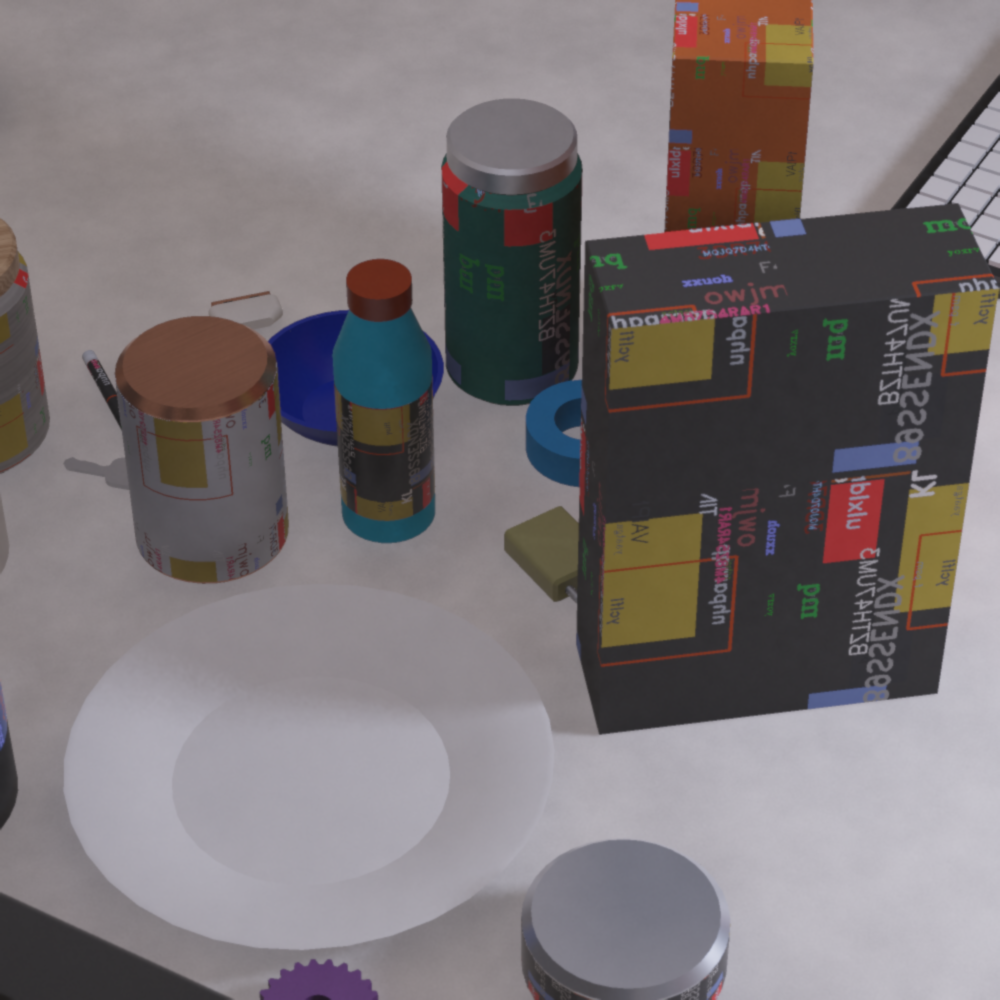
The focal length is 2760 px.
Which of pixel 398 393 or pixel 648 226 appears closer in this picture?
pixel 398 393

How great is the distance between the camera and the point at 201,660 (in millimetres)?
1255

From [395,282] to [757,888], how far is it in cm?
31.6

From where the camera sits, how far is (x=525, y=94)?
161.0cm

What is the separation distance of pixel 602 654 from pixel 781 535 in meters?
0.097

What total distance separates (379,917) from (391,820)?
64 mm

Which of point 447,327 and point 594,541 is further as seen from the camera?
point 447,327

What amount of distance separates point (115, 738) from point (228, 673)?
65 millimetres

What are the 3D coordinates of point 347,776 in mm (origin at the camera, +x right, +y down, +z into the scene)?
(-67, 122, 1213)

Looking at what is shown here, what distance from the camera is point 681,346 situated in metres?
1.089

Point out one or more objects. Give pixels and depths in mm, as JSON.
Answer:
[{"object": "can", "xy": [203, 448], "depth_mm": 1246}, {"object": "plug", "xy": [249, 309], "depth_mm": 1448}]

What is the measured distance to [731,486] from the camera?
114.5 cm

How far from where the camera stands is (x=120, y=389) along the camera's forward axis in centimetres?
124.9

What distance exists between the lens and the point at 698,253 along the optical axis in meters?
1.111

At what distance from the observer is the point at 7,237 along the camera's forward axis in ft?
4.315

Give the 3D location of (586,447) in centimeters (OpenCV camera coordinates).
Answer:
(3.7, -2.2, 117.7)

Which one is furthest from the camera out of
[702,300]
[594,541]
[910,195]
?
[910,195]

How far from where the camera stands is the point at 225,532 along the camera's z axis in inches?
50.51
